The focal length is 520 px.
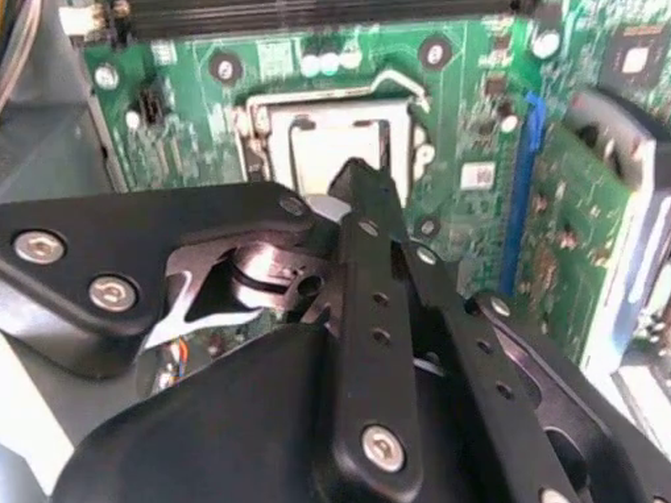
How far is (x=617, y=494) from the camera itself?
87 millimetres

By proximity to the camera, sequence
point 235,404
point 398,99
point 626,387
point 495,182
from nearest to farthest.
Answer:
1. point 235,404
2. point 398,99
3. point 495,182
4. point 626,387

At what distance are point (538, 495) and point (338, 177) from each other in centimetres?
10.5

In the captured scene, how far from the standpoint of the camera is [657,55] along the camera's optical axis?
18.4 centimetres

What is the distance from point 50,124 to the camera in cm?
18.9

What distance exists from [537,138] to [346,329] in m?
0.139

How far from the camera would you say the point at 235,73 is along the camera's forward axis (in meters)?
0.186

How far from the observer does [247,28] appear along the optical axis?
0.564 ft

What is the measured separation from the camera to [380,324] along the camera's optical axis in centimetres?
8.6

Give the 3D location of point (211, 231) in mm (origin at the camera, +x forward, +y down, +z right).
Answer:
(93, -4, -22)

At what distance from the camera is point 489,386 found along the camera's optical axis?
86 mm

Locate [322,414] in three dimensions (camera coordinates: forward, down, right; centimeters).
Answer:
(7.1, 2.2, -0.2)

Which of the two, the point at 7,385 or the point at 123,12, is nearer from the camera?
the point at 7,385

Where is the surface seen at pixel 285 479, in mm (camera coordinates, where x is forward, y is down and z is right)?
(63, 27, -6)

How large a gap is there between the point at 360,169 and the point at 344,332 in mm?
81

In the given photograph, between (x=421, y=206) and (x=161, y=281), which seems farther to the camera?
(x=421, y=206)

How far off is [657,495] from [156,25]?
182mm

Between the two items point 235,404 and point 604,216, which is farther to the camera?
point 604,216

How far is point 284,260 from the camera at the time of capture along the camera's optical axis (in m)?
0.111

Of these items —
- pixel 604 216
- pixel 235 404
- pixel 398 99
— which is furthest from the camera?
pixel 398 99

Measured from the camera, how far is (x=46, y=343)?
0.069 metres

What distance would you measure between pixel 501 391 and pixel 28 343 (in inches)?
2.85

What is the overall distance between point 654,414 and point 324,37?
0.753ft
